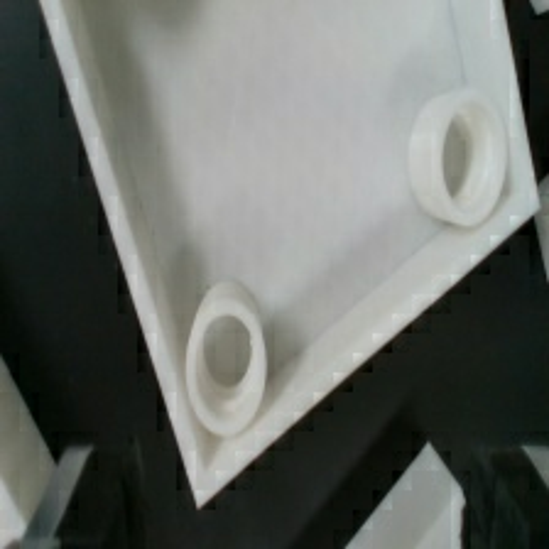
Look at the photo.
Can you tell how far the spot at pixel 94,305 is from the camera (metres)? The depth is 0.174 meters.
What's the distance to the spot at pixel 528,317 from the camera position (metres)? Maybe 0.205 meters.
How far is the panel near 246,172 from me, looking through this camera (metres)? Roughly 0.178 meters.
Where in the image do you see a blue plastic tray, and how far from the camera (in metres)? I'd need a view that shows the blue plastic tray, and this one doesn't.
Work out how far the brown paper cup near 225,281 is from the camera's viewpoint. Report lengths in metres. I can't tell, because I don't see any brown paper cup.
